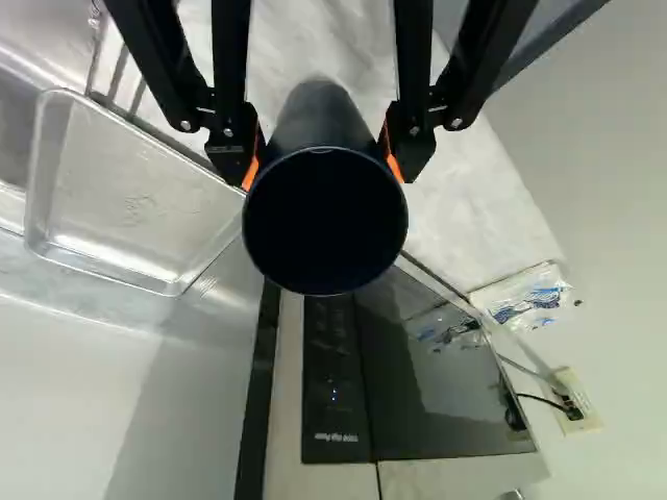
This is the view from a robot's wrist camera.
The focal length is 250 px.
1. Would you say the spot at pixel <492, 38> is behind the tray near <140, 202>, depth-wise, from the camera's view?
No
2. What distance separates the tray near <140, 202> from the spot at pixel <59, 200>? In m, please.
0.101 m
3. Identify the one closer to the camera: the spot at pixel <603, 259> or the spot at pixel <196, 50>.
The spot at pixel <196, 50>
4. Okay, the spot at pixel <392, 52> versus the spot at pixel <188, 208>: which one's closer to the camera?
The spot at pixel <392, 52>
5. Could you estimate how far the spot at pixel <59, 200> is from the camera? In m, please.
0.322 m
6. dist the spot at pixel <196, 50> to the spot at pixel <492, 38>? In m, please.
0.241 m
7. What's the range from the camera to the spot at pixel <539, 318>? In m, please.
0.537 m
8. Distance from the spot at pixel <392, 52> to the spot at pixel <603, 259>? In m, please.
0.684 m
